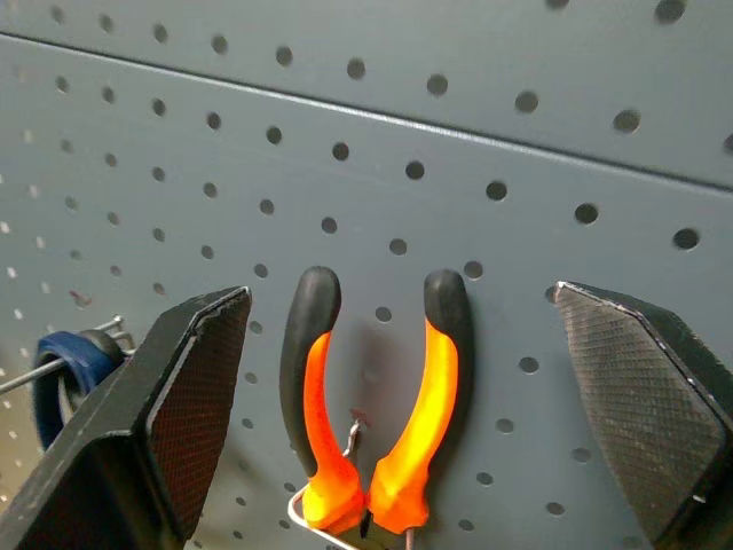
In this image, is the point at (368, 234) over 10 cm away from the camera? yes
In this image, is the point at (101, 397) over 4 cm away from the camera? yes
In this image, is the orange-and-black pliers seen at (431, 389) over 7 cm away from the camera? yes
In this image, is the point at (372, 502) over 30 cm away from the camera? no
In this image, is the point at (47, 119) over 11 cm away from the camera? yes
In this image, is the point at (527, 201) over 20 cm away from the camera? no
